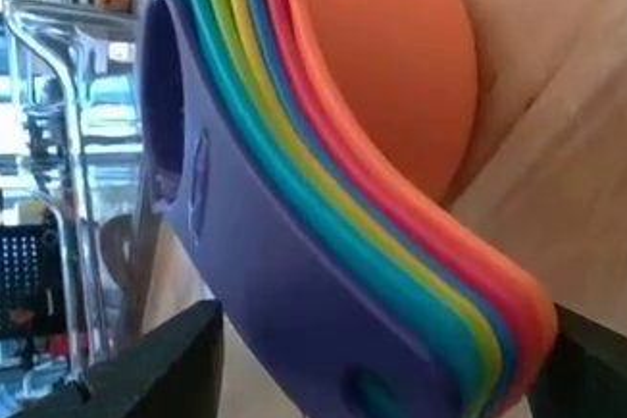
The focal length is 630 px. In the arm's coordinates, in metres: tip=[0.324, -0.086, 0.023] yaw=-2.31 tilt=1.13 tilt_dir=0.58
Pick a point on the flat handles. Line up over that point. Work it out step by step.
Flat handles: at (402, 372)
Where the gripper would land: (378, 323)
Error right in the picture ≈ 0.026 m
Error up in the picture ≈ 0.002 m
Picture right, in the arm's axes = (cos(yaw), sin(yaw)) = (cos(-2.31), sin(-2.31)) = (-0.674, -0.739)
Picture up, in the arm's axes = (-sin(yaw), cos(yaw)) = (0.739, -0.674)
Move = error right × picture right + error up × picture up = 0.026 × (-0.674, -0.739) + 0.002 × (0.739, -0.674) = (-0.016, -0.021) m
Goal = tip + move = (0.324, -0.086) + (-0.016, -0.021) = (0.308, -0.107) m
Distance to move = √((-0.016)² + (-0.021)²) = 0.026 m
Lined up to begin with (within 0.02 m)? 0.026 ≥ 0.02, so no
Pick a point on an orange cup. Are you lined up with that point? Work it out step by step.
Orange cup: at (385, 43)
Where the gripper would land: (378, 323)
Error right in the picture ≈ -0.017 m
Error up in the picture ≈ 0.050 m
Picture right, in the arm's axes = (cos(yaw), sin(yaw)) = (cos(-2.31), sin(-2.31)) = (-0.674, -0.739)
Picture up, in the arm's axes = (-sin(yaw), cos(yaw)) = (0.739, -0.674)
Move = error right × picture right + error up × picture up = -0.017 × (-0.674, -0.739) + 0.050 × (0.739, -0.674) = (0.048, -0.021) m
Goal = tip + move = (0.324, -0.086) + (0.048, -0.021) = (0.372, -0.107) m
Distance to move = √(0.048² + (-0.021)²) = 0.052 m
Lined up (within 0.02 m)? 0.052 ≥ 0.02, so no
